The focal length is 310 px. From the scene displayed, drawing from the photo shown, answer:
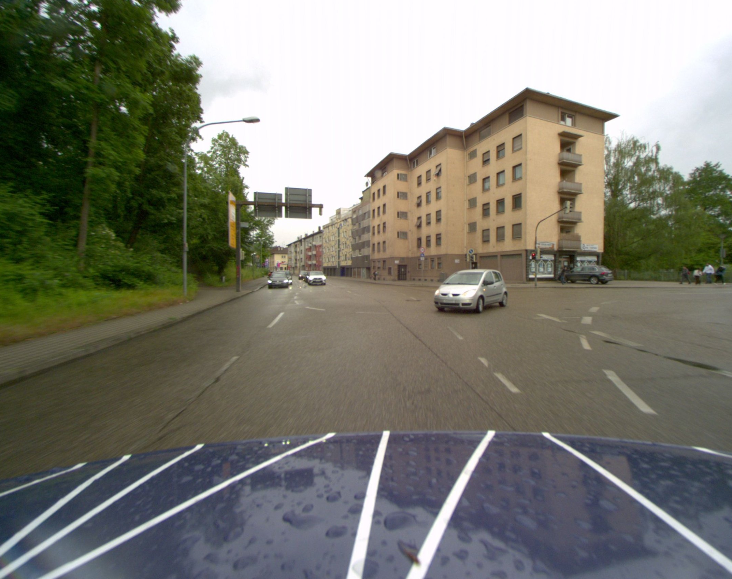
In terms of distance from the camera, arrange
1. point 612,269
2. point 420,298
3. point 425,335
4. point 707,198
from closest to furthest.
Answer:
point 425,335 < point 420,298 < point 612,269 < point 707,198

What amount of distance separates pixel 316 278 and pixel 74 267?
21.3 meters

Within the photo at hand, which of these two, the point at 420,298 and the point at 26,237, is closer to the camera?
the point at 26,237

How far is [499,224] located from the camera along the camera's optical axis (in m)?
31.3

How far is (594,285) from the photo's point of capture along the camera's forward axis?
25674 millimetres

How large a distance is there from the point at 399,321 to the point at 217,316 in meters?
7.26

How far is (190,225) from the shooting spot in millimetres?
21574

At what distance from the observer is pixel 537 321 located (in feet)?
32.4

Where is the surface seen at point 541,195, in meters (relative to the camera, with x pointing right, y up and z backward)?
(16.84, 8.97, -28.10)

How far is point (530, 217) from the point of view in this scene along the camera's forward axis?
27.8 metres

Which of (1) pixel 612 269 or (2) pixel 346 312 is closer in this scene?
(2) pixel 346 312

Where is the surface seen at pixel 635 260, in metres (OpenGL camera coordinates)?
(36.11, 3.80, -38.82)

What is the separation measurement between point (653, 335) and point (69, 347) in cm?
1379

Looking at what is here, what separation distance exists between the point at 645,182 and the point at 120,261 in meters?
50.2

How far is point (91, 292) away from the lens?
43.7ft

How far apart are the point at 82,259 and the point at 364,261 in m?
46.7

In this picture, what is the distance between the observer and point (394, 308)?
1257 centimetres

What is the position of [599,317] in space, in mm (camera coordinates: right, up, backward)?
(8152, -981, -10308)

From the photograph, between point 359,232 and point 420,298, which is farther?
point 359,232

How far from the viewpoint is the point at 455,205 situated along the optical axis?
3577 cm

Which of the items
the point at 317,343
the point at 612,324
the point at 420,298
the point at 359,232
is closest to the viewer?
the point at 317,343

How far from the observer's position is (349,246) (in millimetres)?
72251

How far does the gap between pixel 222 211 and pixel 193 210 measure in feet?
53.8
